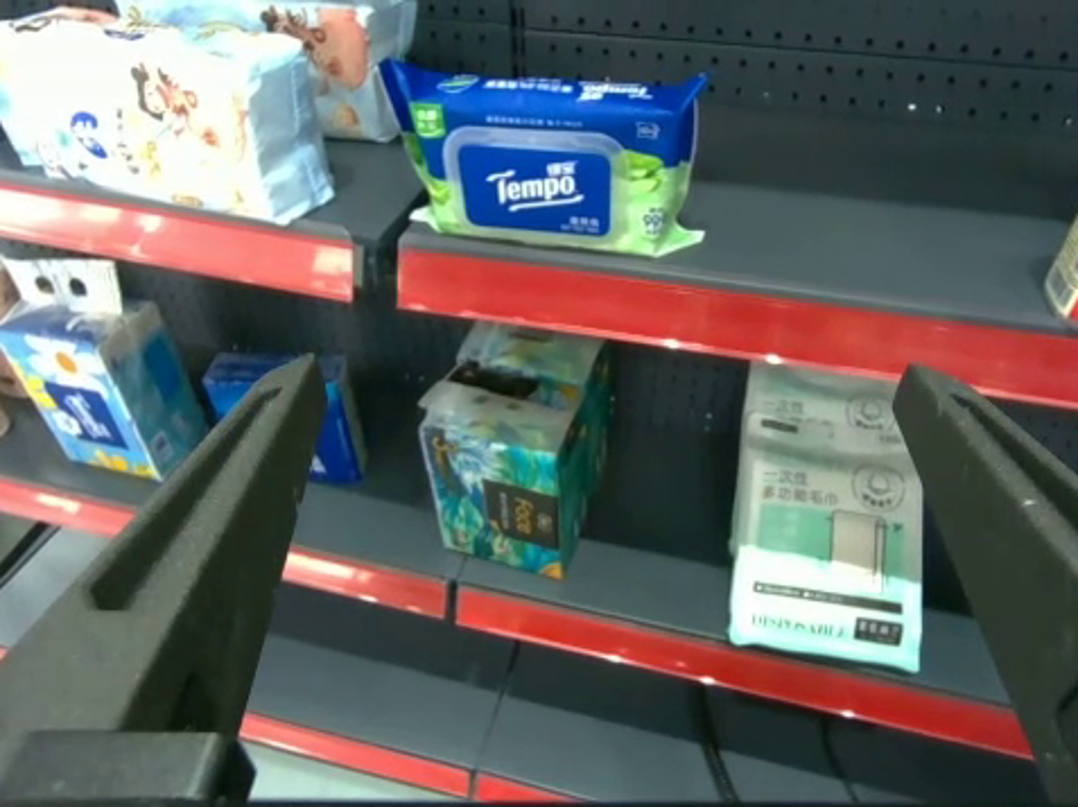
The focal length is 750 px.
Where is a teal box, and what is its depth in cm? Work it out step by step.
Position in the image: (96, 360)
Opposite edges: (71, 311), (145, 476)
Apparent span = √((145 - 71)² + (476 - 311)²) = 181 px
Actual span ≈ 18.4 cm
Depth = focal length · actual span / apparent span = 750 · 18.4 / 181 = 76.2 cm
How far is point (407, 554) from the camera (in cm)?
75.7
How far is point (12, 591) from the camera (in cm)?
108.0
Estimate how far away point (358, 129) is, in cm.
58.2
